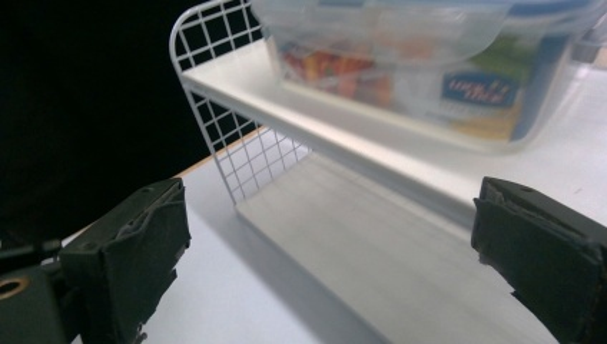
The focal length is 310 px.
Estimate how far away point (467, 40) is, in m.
0.122
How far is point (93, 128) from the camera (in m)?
1.066
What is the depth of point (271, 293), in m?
0.334
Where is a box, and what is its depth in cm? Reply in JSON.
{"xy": [451, 65], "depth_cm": 13.3}
